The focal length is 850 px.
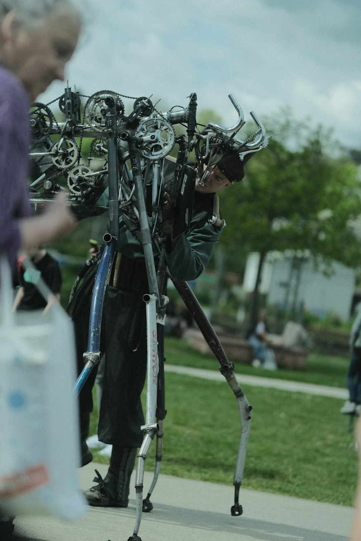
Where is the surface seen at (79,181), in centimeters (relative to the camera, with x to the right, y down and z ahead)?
(-51, -44, 425)

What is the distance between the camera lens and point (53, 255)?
8.64 m

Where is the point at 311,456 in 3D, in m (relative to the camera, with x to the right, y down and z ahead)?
(1.47, 2.08, 9.49)

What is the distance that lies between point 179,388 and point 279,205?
42.2 ft

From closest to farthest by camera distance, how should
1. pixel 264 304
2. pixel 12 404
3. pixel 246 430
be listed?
pixel 12 404, pixel 246 430, pixel 264 304

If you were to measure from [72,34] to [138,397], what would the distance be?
3043 mm

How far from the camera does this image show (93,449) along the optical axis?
7616mm

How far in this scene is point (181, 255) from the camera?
4333mm

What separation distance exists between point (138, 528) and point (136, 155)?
1797 millimetres

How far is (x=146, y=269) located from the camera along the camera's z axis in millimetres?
4422

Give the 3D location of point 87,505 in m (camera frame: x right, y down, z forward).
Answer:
(-0.56, 1.42, 5.13)

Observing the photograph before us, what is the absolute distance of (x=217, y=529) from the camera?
5.03 meters

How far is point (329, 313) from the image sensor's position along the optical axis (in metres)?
47.4

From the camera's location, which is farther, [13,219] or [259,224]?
[259,224]

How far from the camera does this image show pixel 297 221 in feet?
85.3

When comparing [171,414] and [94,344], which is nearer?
[94,344]

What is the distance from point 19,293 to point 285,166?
18.8m

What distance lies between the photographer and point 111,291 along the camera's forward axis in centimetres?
484

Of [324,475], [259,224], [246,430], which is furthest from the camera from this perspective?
[259,224]

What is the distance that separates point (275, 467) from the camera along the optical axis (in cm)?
839

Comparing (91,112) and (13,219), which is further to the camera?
(91,112)

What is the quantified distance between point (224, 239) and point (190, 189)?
872 inches

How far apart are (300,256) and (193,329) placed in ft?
15.8
